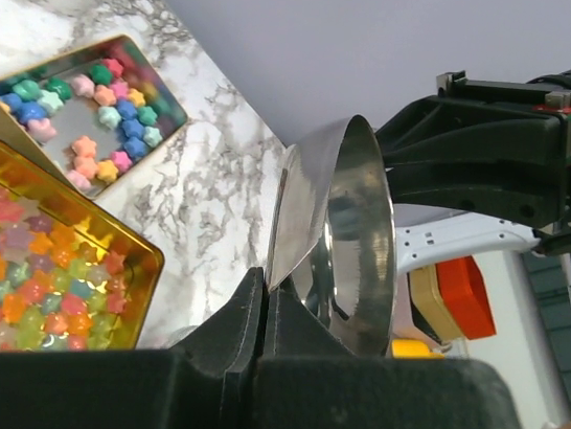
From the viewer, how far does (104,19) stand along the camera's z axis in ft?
1.645

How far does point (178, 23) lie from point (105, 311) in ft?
1.514

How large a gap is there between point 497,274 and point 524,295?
17.5cm

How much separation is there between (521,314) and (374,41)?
6.414 ft

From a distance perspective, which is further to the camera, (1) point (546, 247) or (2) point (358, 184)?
(1) point (546, 247)

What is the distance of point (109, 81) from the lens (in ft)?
1.478

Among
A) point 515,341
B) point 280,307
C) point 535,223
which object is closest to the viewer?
point 280,307

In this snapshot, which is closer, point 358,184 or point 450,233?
point 358,184

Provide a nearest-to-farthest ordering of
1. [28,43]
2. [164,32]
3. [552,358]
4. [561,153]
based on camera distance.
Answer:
[561,153], [28,43], [164,32], [552,358]

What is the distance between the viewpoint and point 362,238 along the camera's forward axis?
228 mm

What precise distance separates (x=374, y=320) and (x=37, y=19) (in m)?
0.448

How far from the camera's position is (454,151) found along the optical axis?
8.88 inches

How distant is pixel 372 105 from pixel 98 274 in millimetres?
553

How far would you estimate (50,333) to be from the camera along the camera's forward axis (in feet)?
1.042

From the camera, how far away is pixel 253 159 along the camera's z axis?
0.664m

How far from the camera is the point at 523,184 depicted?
21.9 cm

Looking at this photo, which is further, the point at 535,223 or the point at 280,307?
the point at 535,223

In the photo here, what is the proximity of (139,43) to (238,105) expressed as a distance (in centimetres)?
19.2

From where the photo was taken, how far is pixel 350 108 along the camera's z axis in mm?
750

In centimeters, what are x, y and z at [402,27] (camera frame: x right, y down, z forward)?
(18.2, -29.0, 63.8)

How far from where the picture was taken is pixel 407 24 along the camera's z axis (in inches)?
24.98

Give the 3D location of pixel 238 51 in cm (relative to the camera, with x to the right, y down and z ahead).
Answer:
(-8.0, -27.8, 70.6)

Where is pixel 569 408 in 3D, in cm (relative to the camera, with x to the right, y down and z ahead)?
(127.2, 86.8, 178.5)
